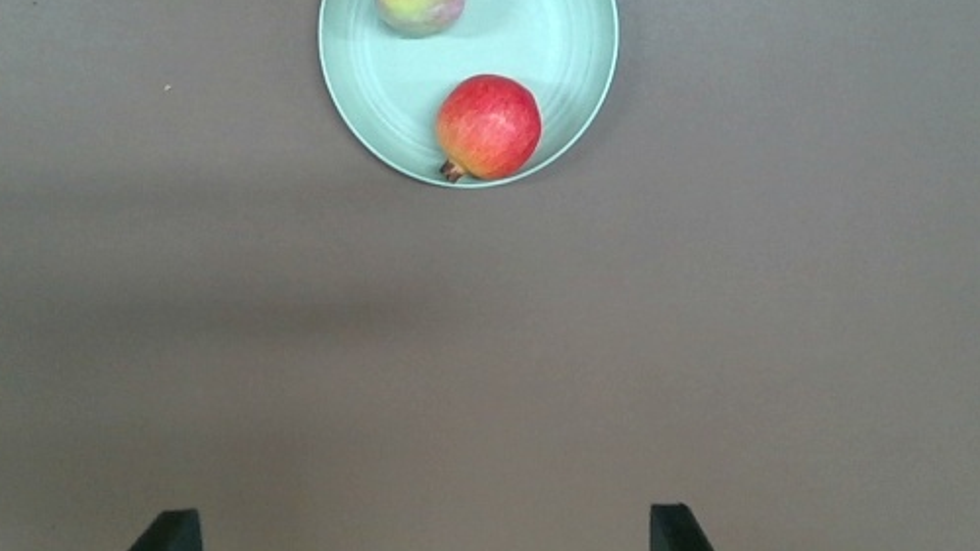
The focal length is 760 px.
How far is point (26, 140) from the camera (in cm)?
61.2
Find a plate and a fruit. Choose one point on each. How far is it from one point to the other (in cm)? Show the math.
Plate: pixel (539, 24), depth ≈ 58.3 cm
Fruit: pixel (487, 116), depth ≈ 53.7 cm
Offset across the image ≈ 8.9 cm
Depth offset = 58.3 − 53.7 = 4.6 cm
Distance = √(offset across the image² + depth offset²) = √(8.9² + 4.6²) = 10.0 cm
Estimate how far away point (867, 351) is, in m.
0.641
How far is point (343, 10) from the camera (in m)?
0.573
